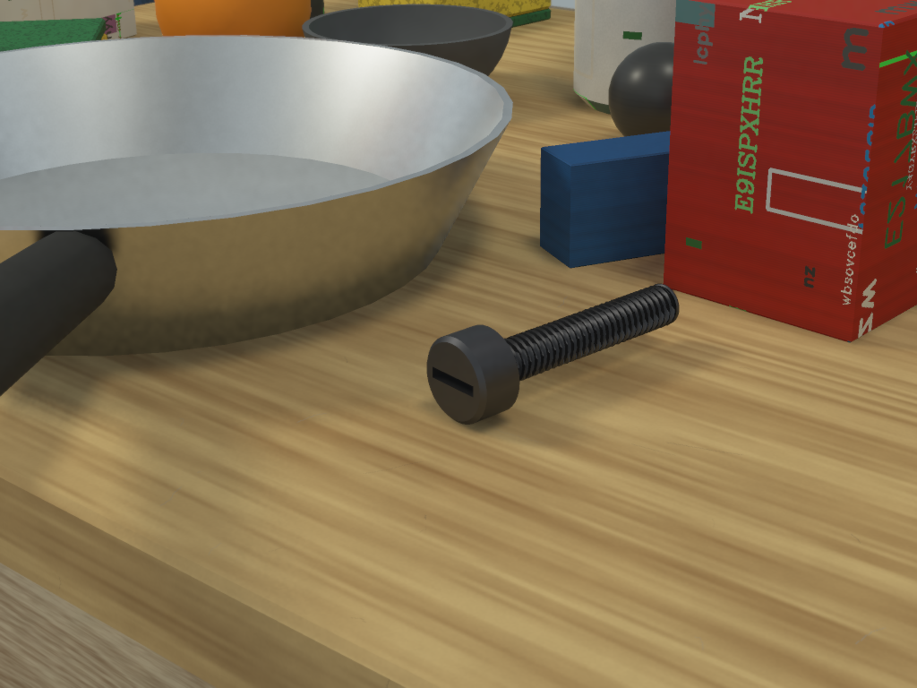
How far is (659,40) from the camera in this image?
608 millimetres

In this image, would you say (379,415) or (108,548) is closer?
(108,548)

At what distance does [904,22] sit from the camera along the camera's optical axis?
0.376m

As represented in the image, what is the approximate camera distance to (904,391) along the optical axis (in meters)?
0.375

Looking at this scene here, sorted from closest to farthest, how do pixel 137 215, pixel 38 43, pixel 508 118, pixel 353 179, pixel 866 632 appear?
pixel 866 632, pixel 508 118, pixel 137 215, pixel 353 179, pixel 38 43

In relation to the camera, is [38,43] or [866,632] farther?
[38,43]

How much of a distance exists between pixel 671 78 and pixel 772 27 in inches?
6.48

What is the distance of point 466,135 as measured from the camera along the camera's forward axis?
19.72 inches

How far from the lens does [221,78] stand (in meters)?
0.578

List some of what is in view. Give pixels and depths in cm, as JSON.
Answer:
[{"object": "block", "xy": [604, 199], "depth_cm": 45.6}]

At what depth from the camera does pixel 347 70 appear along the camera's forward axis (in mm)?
563

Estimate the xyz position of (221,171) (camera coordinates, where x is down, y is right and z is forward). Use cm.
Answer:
(-6.5, -9.0, 55.1)

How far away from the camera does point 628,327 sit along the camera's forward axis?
387 millimetres

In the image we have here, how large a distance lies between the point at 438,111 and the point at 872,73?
0.625 ft

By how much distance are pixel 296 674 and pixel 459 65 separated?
291mm

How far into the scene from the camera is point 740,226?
1.369 feet

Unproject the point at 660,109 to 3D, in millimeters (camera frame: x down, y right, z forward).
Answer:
(-90, 77, 556)

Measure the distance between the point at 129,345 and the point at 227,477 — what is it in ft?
0.259
